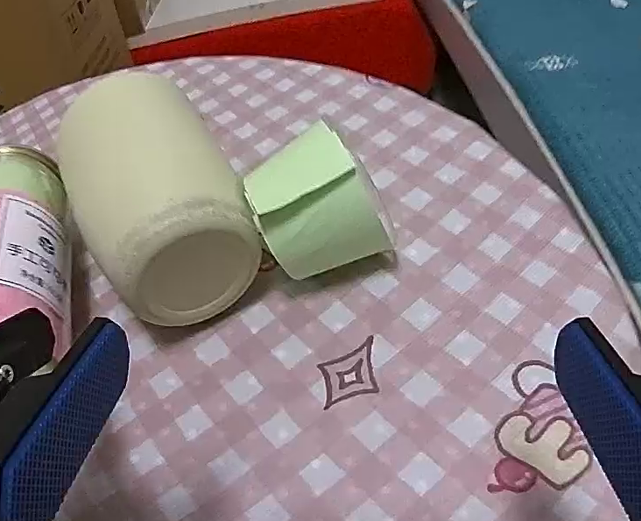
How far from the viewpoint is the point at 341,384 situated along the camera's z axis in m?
0.203

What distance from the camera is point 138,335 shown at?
233 millimetres

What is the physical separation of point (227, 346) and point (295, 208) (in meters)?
0.067

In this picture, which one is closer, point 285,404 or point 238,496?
point 238,496

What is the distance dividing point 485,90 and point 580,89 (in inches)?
8.87

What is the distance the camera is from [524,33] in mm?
899

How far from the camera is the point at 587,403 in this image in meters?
0.099

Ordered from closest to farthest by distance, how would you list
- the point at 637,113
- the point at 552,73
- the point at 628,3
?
the point at 637,113
the point at 552,73
the point at 628,3

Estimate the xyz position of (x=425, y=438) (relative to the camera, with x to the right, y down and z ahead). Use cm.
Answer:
(3.6, 6.4, 18.2)

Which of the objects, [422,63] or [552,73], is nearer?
[552,73]

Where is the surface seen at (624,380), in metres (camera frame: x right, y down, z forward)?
(0.056, 0.025, 0.088)

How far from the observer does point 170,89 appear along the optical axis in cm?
23.9

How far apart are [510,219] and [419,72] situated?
1193mm

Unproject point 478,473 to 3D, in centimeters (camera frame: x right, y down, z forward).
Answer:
(5.2, 7.4, 16.9)

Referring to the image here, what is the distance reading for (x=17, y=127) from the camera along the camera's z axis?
386mm

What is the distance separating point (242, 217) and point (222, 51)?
3.861ft

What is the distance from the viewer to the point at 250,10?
125.1 cm

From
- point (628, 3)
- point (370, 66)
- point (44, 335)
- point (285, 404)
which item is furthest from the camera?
point (370, 66)

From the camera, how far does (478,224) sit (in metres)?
0.243

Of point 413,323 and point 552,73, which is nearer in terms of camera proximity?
point 413,323

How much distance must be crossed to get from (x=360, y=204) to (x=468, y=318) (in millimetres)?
64

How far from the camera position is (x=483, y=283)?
221mm

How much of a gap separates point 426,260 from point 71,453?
0.582 feet
